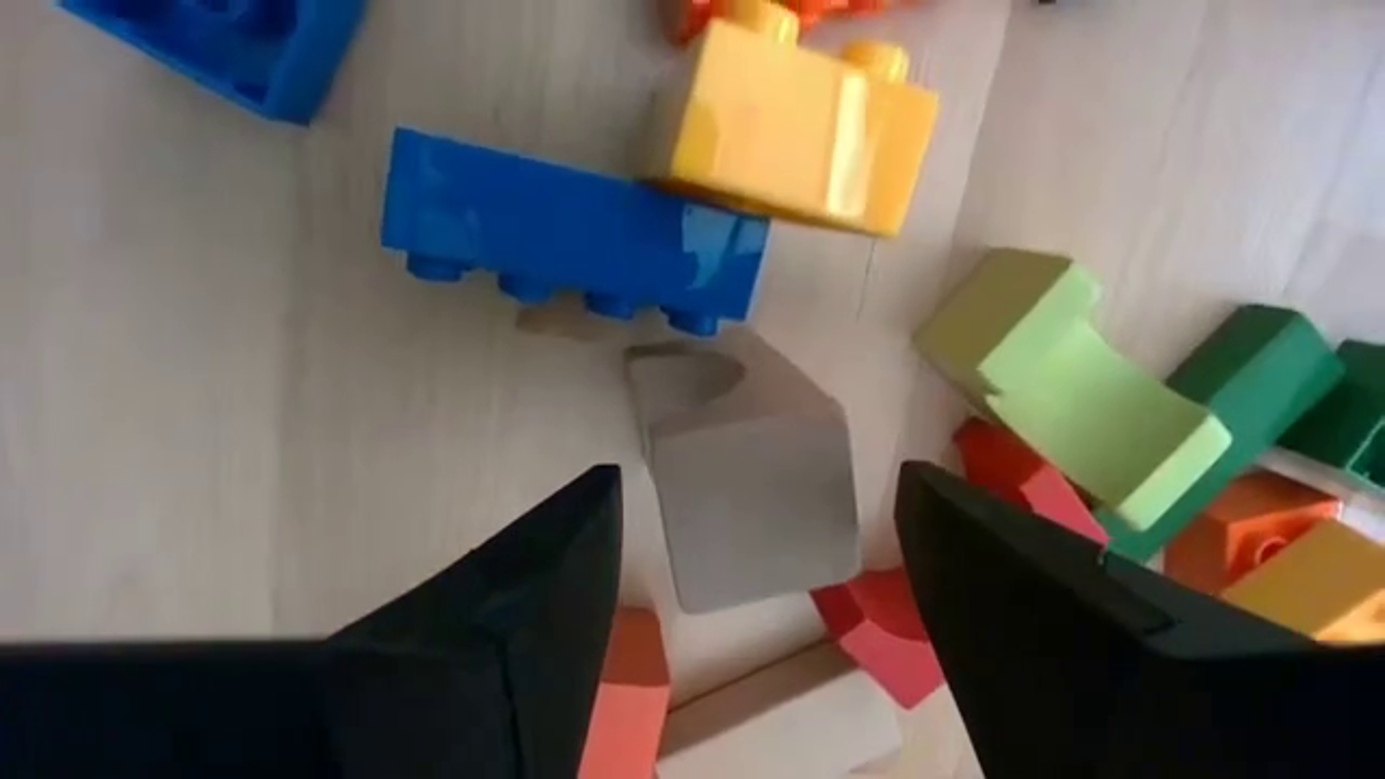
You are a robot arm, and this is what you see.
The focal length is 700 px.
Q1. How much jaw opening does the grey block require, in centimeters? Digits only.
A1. 3.0

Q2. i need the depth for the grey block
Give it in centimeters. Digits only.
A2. 10.6

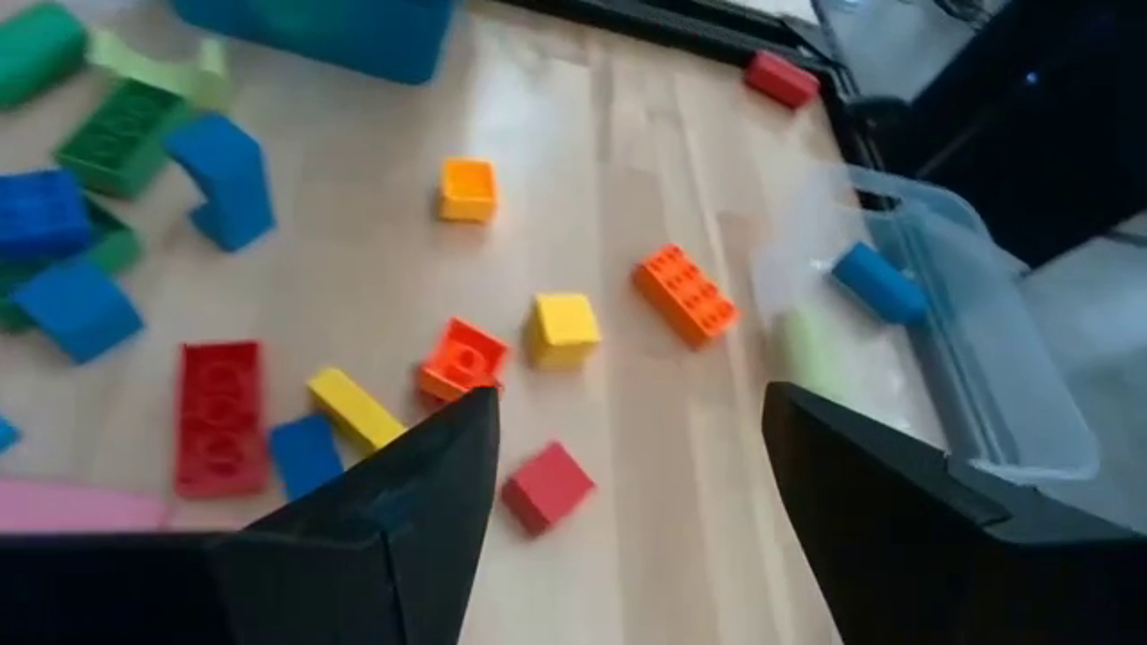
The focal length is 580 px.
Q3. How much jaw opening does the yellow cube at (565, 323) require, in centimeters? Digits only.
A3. 4.1

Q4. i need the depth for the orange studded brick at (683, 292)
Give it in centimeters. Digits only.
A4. 36.3

